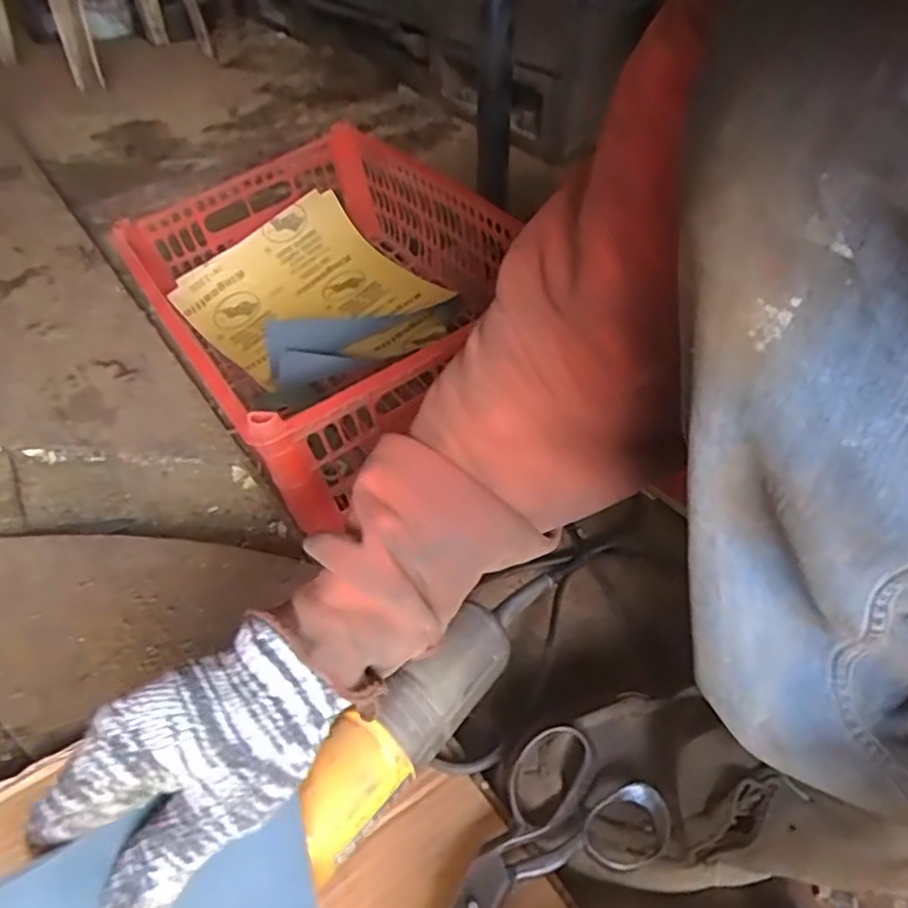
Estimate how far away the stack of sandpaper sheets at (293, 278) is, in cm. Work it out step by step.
Edges: (167, 296), (456, 292)
Actual size ≈ 34.4 cm
Size in pixels = sqrt((456 - 167)^2 + (296 - 292)^2) = 289 px
Focal length ≈ 690 px
Distance = focal length * actual size / size in pixels = 690 * 34.4 / 289 = 82.1 cm
